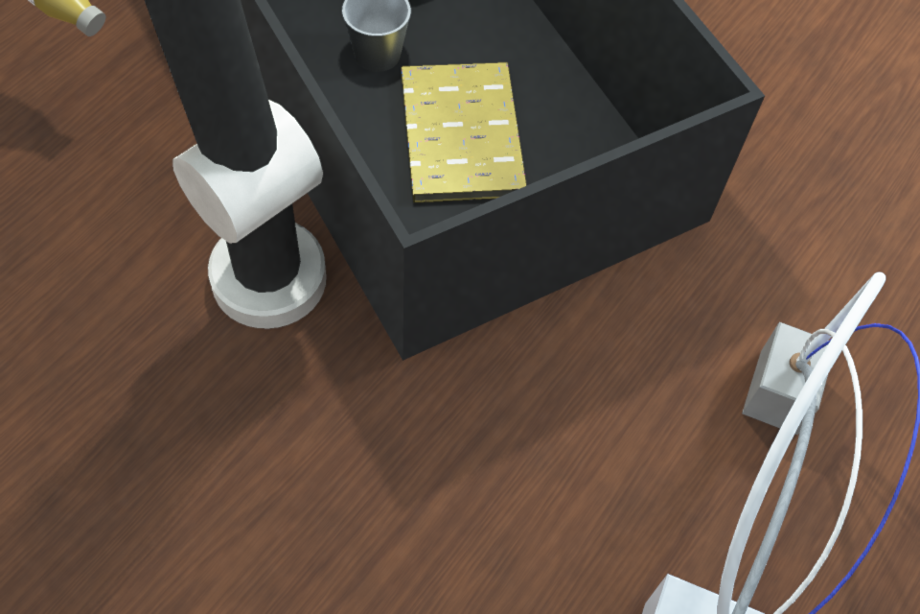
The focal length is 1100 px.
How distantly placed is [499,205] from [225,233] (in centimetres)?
25.8

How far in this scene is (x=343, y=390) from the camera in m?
1.144

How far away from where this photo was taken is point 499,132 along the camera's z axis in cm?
129.8

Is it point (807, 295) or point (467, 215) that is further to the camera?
point (807, 295)

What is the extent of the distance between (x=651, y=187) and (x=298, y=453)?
449mm

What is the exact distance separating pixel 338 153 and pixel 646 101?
41.0 cm

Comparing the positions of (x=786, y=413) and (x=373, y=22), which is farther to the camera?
(x=373, y=22)

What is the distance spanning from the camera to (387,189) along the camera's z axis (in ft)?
4.168

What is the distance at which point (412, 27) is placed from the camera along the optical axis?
1397mm

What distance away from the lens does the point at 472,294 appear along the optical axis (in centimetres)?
111.9

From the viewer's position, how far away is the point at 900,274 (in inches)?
49.26

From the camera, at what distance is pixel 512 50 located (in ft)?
4.549

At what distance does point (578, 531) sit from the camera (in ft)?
3.549

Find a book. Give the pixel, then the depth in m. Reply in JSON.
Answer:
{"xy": [461, 132], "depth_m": 1.295}

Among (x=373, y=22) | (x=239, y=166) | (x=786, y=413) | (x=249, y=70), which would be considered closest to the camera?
(x=249, y=70)

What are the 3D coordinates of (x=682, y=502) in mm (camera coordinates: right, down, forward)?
(224, 196, 1102)

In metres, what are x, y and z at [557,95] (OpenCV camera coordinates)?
(0.120, -0.261, 1.354)

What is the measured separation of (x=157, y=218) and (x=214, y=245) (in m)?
0.075
